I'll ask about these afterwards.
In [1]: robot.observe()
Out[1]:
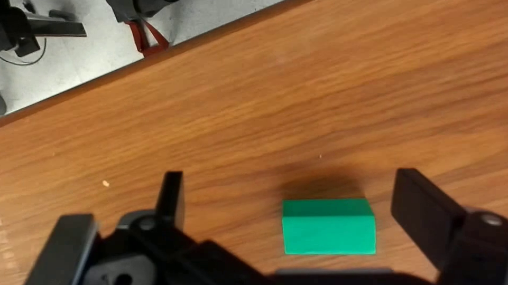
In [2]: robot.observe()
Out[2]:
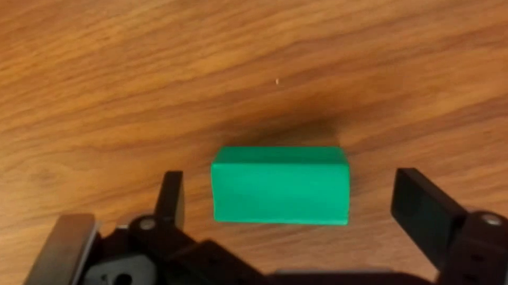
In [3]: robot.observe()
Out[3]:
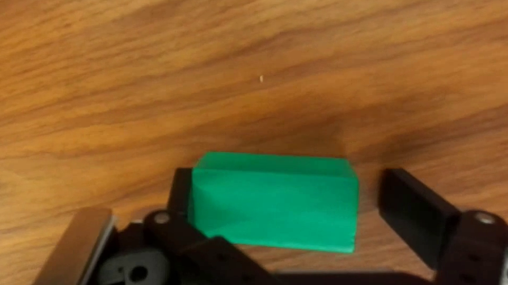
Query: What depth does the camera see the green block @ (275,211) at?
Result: approximately 14.8 centimetres
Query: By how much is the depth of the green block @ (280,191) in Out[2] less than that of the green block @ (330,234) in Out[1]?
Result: 9.9 centimetres
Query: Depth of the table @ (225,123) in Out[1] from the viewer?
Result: approximately 28.1 centimetres
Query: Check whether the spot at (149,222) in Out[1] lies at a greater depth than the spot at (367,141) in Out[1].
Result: no
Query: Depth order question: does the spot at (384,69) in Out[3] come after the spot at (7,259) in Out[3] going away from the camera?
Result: no
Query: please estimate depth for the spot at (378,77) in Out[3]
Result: approximately 15.8 centimetres
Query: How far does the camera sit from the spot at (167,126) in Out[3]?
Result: approximately 17.1 centimetres
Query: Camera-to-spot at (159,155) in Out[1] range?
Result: approximately 29.3 centimetres
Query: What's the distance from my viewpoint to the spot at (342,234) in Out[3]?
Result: approximately 14.7 centimetres
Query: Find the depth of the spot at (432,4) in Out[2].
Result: approximately 17.2 centimetres
